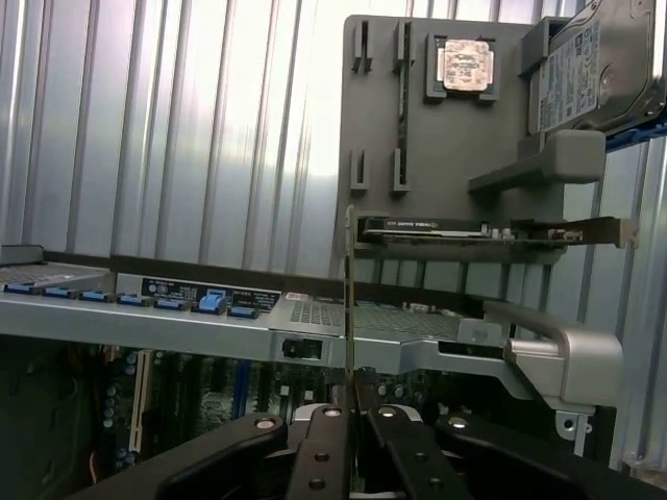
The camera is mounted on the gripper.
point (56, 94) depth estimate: 0.361 m
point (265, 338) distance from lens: 0.206 m
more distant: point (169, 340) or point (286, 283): point (286, 283)
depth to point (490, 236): 0.306 m
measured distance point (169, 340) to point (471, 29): 0.359 m
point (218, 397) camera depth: 0.357 m
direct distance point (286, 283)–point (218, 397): 0.116 m
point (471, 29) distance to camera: 0.365 m
